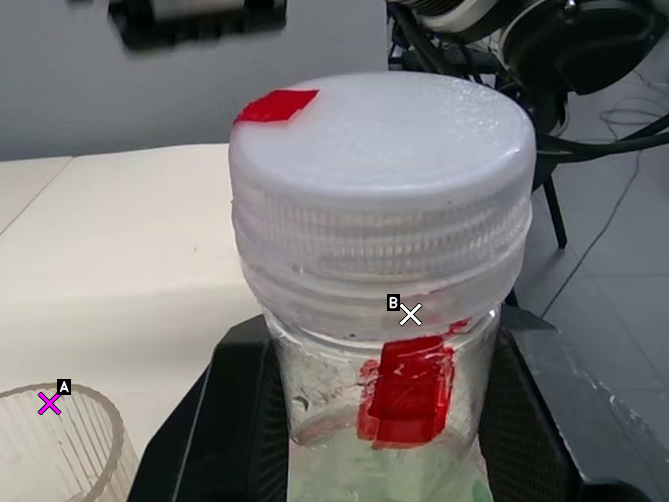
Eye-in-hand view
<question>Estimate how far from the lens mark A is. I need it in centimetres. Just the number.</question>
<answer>18.4</answer>
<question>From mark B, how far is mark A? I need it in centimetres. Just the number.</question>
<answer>17.0</answer>
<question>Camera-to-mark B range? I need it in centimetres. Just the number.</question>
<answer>6.1</answer>
